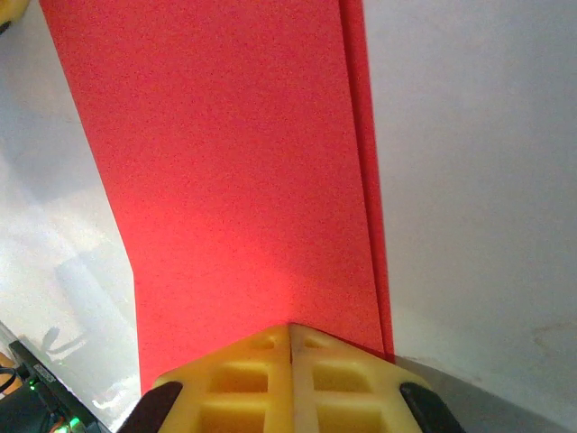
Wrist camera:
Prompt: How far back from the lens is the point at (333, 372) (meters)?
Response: 0.072 meters

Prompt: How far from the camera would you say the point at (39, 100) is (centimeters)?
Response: 12.9 centimeters

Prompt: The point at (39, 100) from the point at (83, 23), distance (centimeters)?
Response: 5.1 centimeters

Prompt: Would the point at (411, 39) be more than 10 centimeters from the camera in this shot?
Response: No

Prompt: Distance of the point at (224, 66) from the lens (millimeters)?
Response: 71 millimeters

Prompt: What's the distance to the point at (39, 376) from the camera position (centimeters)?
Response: 39.5 centimeters

